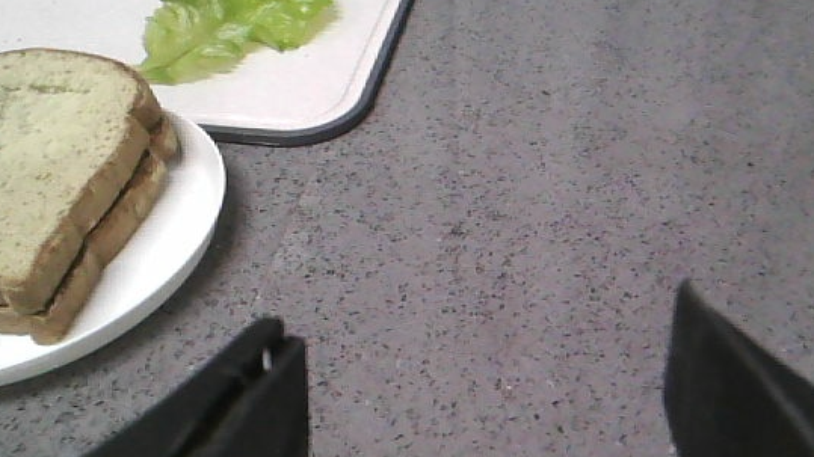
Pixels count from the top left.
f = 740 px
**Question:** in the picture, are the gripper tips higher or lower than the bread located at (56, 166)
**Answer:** lower

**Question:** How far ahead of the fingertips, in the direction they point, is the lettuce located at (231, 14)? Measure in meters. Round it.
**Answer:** 0.41 m

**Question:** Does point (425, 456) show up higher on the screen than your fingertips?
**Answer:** no

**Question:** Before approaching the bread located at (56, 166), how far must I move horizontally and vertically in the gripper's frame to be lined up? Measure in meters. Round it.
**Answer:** 0.18 m left / 0.04 m down

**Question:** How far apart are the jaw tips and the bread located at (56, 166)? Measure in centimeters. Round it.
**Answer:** 27 cm

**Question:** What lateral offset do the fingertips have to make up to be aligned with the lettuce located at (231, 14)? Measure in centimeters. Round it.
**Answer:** 17 cm left

